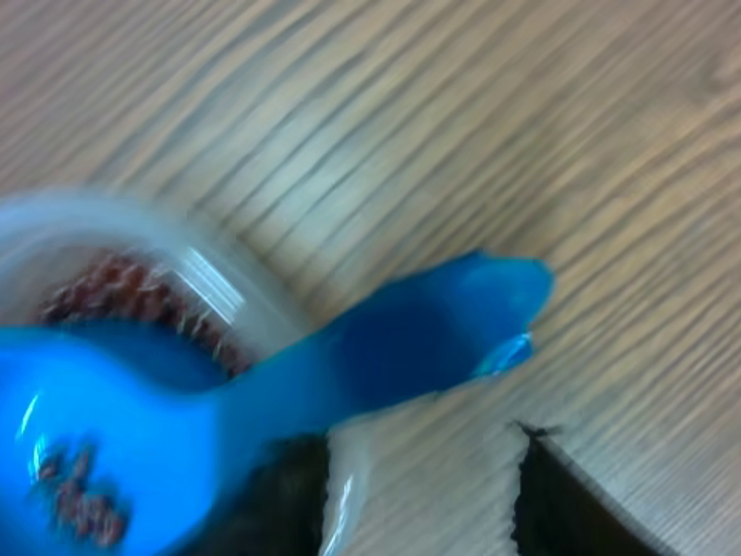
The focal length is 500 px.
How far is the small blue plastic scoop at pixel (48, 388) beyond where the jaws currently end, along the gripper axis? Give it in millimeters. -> Estimated 45mm.
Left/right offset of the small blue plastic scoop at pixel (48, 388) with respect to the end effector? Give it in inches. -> Around 4.4in to the left.
